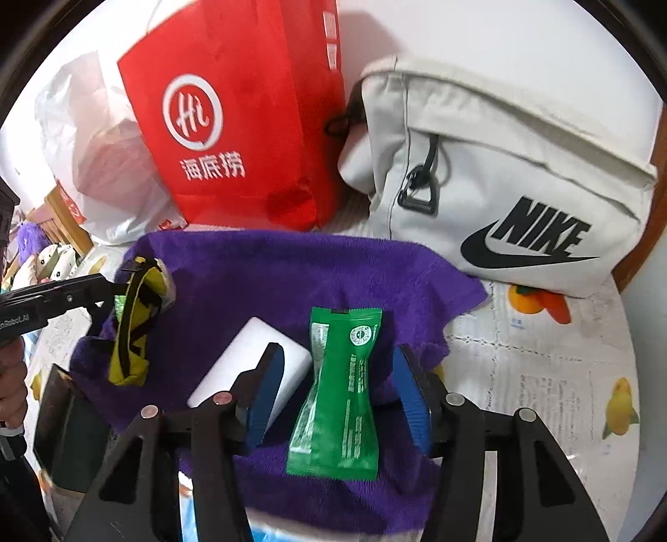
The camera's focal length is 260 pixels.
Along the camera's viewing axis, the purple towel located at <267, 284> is 9.1 inches out.
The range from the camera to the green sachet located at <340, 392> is 6.0 inches.
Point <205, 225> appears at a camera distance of 12.3 inches.
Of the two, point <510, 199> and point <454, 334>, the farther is point <454, 334>.
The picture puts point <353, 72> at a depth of 8.5 inches.
